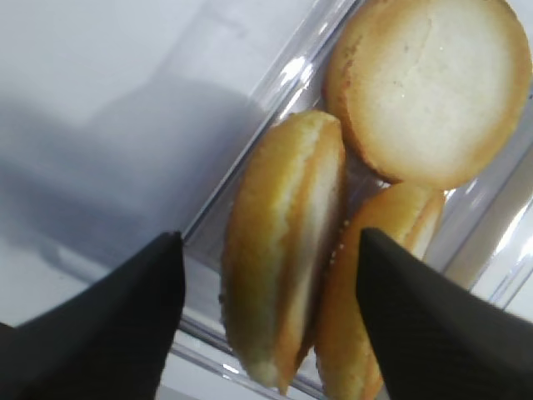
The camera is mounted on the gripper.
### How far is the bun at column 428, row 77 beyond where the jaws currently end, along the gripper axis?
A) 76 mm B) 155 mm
A)

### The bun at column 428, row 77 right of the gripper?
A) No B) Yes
B)

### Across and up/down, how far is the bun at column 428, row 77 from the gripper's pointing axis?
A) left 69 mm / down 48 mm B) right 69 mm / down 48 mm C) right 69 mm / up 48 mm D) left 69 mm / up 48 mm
C)

